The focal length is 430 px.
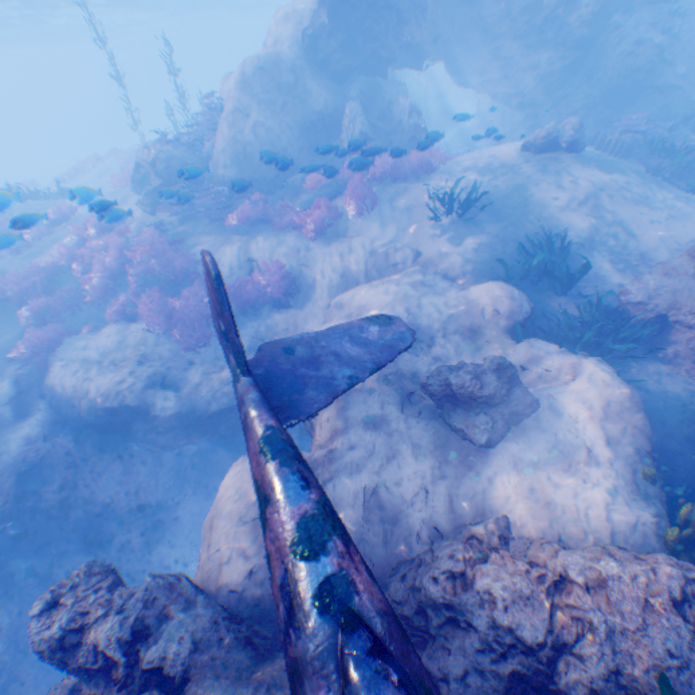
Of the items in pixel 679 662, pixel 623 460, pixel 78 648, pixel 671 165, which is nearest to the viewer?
pixel 679 662

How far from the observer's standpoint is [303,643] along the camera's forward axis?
3348 mm

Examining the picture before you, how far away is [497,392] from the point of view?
618cm

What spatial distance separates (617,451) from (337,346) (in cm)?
407

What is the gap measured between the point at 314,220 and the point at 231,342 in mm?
8749

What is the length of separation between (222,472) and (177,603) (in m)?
11.6

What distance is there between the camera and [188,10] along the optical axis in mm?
46795

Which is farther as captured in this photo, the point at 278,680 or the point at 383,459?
the point at 383,459

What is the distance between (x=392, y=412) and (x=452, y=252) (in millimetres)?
6195

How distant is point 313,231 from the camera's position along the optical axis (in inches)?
530

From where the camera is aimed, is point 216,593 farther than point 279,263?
No

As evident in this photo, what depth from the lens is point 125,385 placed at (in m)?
11.2

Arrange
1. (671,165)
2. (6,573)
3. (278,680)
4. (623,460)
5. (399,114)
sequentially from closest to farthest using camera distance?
1. (278,680)
2. (623,460)
3. (6,573)
4. (671,165)
5. (399,114)

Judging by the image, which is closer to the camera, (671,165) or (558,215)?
(558,215)

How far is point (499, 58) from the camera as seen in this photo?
18818 mm

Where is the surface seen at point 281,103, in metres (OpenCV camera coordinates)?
(-2.45, -9.14, 16.33)

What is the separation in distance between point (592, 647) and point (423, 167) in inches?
549

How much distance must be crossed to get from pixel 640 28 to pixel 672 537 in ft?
66.5

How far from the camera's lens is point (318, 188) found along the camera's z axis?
49.5ft

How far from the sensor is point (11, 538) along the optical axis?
37.5ft

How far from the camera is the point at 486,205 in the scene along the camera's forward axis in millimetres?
11363

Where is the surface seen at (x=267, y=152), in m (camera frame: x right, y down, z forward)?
(-2.21, -5.49, 12.24)

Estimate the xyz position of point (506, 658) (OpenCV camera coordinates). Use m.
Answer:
(1.41, 2.75, 3.71)
